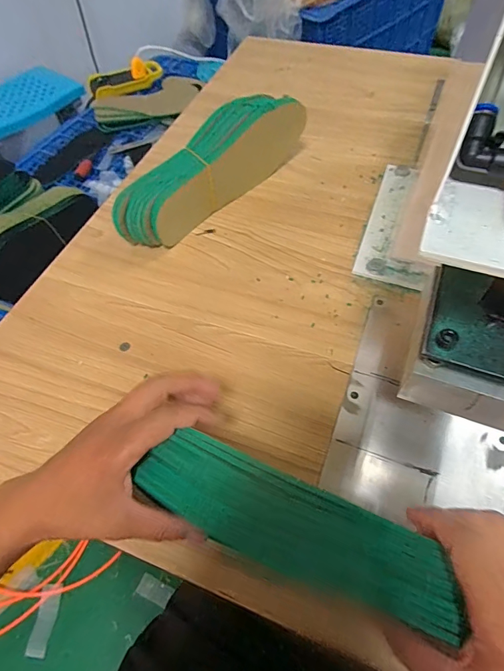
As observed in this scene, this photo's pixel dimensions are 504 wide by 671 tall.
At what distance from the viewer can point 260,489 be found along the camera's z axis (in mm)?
275

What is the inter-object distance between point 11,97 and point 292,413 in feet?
4.468

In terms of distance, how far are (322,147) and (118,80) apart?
0.849m

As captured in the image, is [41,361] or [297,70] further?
[297,70]

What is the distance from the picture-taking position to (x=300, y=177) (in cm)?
54.1

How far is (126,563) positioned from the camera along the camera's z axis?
99.8 centimetres

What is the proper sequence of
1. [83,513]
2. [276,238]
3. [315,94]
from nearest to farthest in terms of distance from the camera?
1. [83,513]
2. [276,238]
3. [315,94]

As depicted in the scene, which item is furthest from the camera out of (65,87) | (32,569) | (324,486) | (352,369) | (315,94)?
(65,87)

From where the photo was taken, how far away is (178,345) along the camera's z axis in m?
0.396

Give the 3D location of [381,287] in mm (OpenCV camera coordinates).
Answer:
(144, -52, 432)

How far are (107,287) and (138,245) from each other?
6.9 centimetres

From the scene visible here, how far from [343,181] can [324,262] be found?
0.151m

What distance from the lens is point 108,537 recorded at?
25.3 centimetres

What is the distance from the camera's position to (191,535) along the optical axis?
25.9 cm

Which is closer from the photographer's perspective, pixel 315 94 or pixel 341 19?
pixel 315 94

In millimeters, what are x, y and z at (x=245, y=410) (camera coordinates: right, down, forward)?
(-6, 67, 352)

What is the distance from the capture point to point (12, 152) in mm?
1218

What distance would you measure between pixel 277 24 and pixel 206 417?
1686 millimetres

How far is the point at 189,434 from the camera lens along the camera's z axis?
268 millimetres

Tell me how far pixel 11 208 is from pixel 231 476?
2.620 feet

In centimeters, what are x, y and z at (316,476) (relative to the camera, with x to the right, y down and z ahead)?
(5.3, 11.6, 32.0)

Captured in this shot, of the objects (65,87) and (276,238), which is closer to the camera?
(276,238)

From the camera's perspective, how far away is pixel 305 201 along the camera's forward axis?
51.4cm
